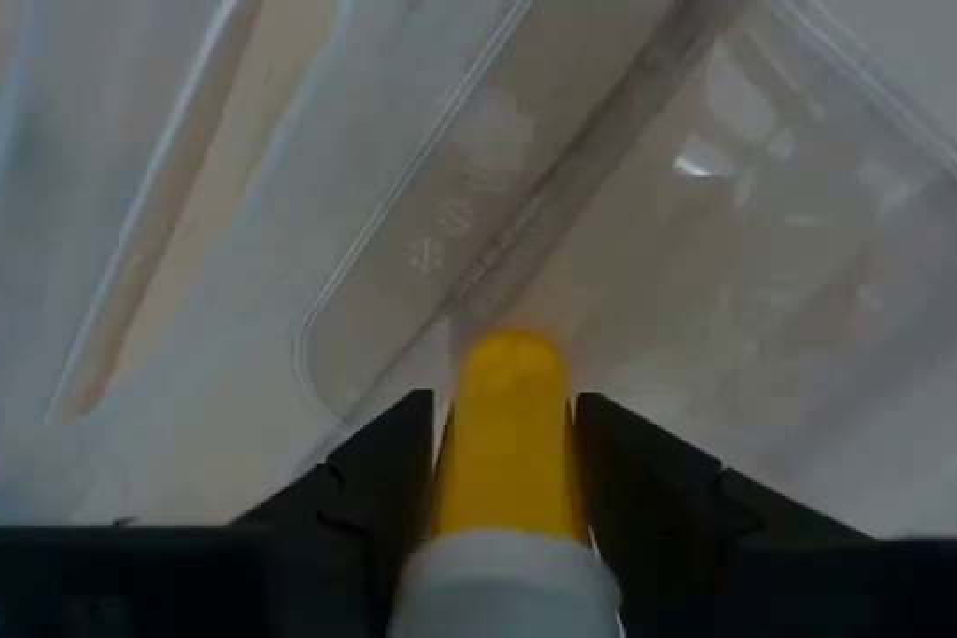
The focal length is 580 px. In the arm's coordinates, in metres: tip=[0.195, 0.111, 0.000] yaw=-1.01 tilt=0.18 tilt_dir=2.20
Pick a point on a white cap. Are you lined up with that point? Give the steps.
White cap: at (509, 582)
Spot straight below the gripper: (522, 391)
Error right in the picture: about 0.004 m
Error up in the picture: about 0.016 m (measured in the arm's xy plane; from this camera angle, the point appears below the landing spot)
Picture right, in the arm's axes = (cos(yaw), sin(yaw)) = (cos(-1.01), sin(-1.01)) = (0.532, -0.847)
Picture up, in the arm's axes = (-sin(yaw), cos(yaw)) = (0.847, 0.532)
Move = error right * picture right + error up * picture up = 0.004 * (0.532, -0.847) + 0.016 * (0.847, 0.532) = (0.016, 0.005) m
Target = tip + move = (0.195, 0.111) + (0.016, 0.005) = (0.211, 0.116) m
Distance to move = sqrt(0.016^2 + 0.005^2) = 0.017 m
Lined up (within 0.02 m)? 0.017 < 0.02, so yes
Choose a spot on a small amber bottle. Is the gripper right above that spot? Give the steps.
Small amber bottle: at (502, 435)
Spot straight below the gripper: (522, 391)
Error right in the picture: about 0.001 m
Error up in the picture: about 0.015 m (measured in the arm's xy plane; from this camera angle, the point appears below the landing spot)
Picture right, in the arm's axes = (cos(yaw), sin(yaw)) = (cos(-1.01), sin(-1.01)) = (0.532, -0.847)
Picture up, in the arm's axes = (-sin(yaw), cos(yaw)) = (0.847, 0.532)
Move = error right * picture right + error up * picture up = 0.001 * (0.532, -0.847) + 0.015 * (0.847, 0.532) = (0.013, 0.007) m
Target = tip + move = (0.195, 0.111) + (0.013, 0.007) = (0.208, 0.118) m
Distance to move = sqrt(0.013^2 + 0.007^2) = 0.015 m
Lined up (within 0.02 m)? 0.015 < 0.02, so yes
